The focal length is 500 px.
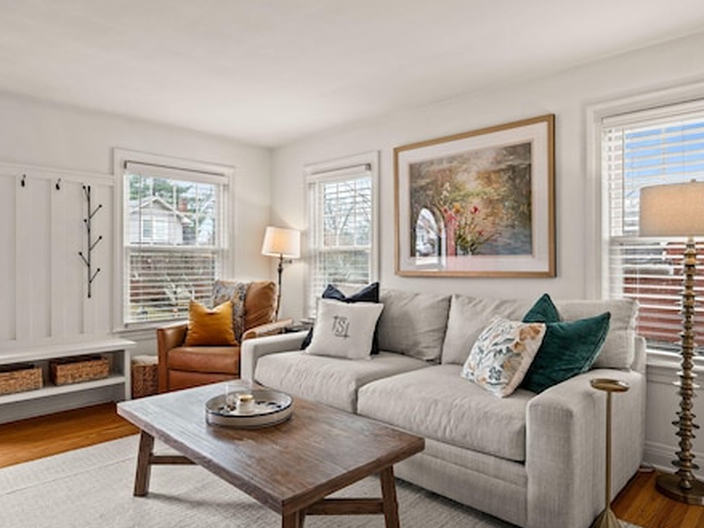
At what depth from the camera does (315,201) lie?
4.93 metres

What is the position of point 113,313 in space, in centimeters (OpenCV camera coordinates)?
(-202, 42, 425)

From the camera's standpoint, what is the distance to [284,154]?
524 centimetres

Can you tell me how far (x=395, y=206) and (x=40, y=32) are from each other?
8.58 ft

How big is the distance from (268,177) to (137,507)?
3.67 m

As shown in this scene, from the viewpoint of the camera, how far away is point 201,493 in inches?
97.0

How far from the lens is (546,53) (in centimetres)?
296

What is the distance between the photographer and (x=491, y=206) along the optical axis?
356 cm

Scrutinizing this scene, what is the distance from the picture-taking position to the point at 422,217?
3.97 metres

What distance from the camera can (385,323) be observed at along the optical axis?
361 cm

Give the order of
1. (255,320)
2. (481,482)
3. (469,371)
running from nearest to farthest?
(481,482), (469,371), (255,320)

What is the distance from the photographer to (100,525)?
218cm

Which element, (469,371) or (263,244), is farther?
(263,244)

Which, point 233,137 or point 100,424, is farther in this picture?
point 233,137

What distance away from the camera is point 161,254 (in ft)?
15.0

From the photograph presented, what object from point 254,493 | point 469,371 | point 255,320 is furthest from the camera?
point 255,320

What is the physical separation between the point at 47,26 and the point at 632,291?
357 cm

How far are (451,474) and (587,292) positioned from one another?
1.48m

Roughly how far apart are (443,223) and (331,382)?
5.12 feet

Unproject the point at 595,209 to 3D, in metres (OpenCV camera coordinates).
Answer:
(1.47, -0.33, 3.05)

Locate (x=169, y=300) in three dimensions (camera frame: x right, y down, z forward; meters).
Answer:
(-1.68, 0.34, 4.63)

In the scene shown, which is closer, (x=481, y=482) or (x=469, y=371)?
(x=481, y=482)

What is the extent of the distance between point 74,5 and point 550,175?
2.82 m
